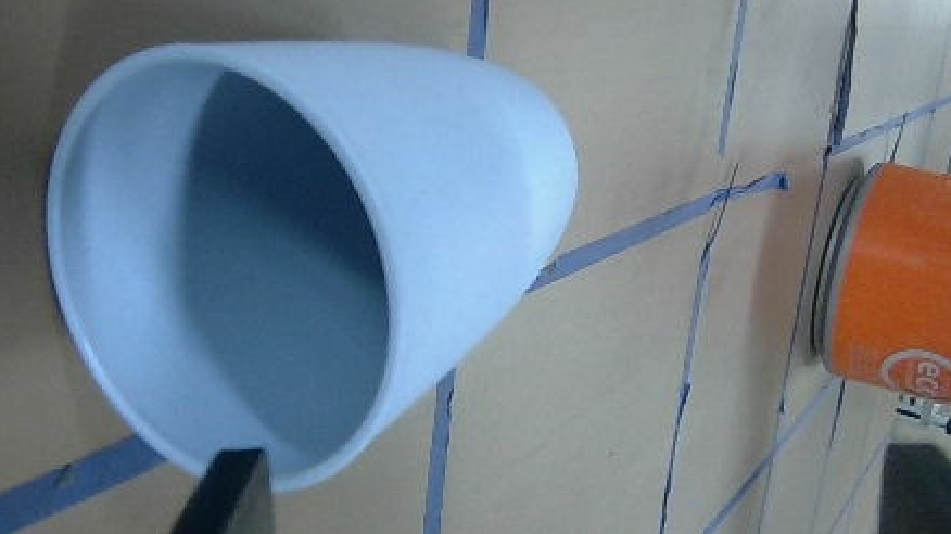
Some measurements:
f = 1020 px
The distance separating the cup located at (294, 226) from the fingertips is 4 inches.
